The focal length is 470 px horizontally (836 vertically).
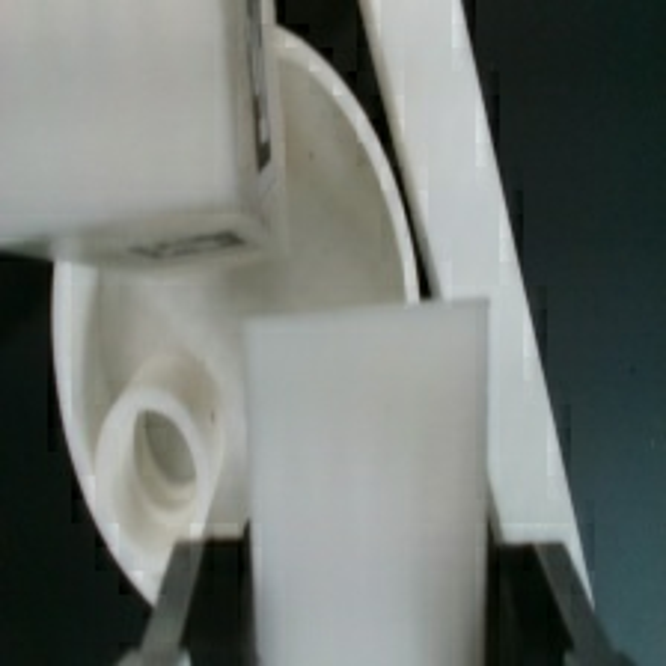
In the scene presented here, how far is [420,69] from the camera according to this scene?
4.69 inches

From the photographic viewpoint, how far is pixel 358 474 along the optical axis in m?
0.075

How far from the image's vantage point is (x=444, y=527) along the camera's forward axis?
0.076 metres

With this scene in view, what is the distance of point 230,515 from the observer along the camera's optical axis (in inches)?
6.33

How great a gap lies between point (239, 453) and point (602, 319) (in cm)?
12.5

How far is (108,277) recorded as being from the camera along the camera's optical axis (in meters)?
0.144

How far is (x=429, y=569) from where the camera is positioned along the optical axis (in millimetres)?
77

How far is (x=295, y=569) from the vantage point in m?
0.077

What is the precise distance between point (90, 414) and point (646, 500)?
0.189m

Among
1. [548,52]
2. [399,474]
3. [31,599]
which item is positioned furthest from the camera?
[31,599]

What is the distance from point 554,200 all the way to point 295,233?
8.4cm

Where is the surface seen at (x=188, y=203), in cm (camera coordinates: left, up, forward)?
(2.0, 0.9, 6.2)

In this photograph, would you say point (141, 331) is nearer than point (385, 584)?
No

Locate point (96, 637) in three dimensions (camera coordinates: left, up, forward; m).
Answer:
(0.090, -0.065, 0.175)

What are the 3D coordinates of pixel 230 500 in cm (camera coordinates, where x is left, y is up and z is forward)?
(3.7, -3.3, 16.0)

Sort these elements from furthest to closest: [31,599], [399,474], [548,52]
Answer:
[31,599]
[548,52]
[399,474]

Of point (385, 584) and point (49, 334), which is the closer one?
point (385, 584)

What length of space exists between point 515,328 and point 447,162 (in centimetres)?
3.2

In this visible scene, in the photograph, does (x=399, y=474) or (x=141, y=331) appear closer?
(x=399, y=474)

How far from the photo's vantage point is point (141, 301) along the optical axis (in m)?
0.151

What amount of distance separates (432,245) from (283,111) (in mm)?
48

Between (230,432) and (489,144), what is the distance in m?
0.095

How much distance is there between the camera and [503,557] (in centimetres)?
8.2
